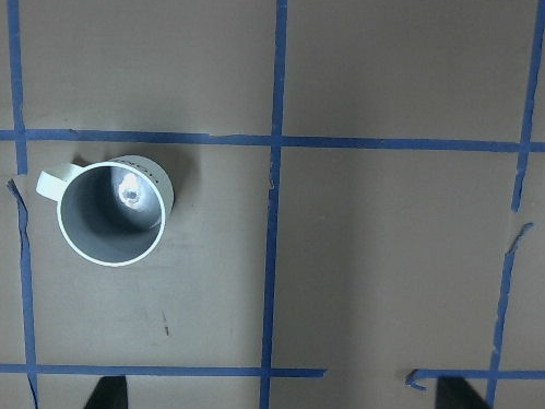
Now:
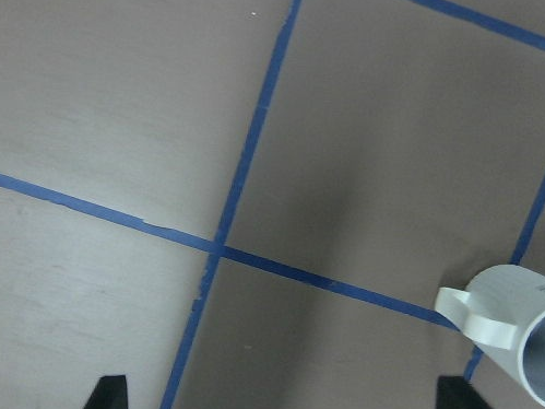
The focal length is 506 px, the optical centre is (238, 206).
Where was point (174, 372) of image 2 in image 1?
[269, 257]
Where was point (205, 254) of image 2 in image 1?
[268, 148]
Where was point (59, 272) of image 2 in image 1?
[152, 199]
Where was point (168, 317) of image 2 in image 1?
[252, 211]
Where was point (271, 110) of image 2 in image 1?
[288, 10]
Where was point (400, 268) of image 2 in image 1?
[434, 113]
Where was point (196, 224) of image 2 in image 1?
[253, 125]
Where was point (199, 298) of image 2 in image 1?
[272, 187]
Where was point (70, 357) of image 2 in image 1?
[180, 268]
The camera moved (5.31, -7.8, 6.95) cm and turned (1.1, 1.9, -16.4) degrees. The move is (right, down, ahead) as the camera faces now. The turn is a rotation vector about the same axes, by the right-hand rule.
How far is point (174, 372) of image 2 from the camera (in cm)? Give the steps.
Match in image 1: (269, 257)
Lens distortion: small
Without the rotation = (269, 257) rotated by (-1.1, -1.9, 16.4) degrees = (235, 271)
Parallax in y = 271 − 372 = -101 px
Pixels from centre = 271 − 206 = 65 px
Depth = (focal length × move down − pixels from centre × move ahead) / parallax = (506 × (-7.8) − 65 × 6.95) / (-101) = (-3946.8 − 451.75) / (-101) = -4398.55 / (-101) = 43.6 cm
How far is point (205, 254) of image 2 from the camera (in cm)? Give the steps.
Match in image 1: (268, 148)
Lens distortion: small
Without the rotation = (268, 148) rotated by (-1.1, -1.9, 16.4) degrees = (265, 166)
Parallax in y = 166 − 254 = -88 px
Pixels from centre = 166 − 206 = -40 px
Depth = (focal length × move down − pixels from centre × move ahead) / parallax = (506 × (-7.8) − (-40) × 6.95) / (-88) = (-3946.8 − (-278)) / (-88) = -3668.8 / (-88) = 41.7 cm
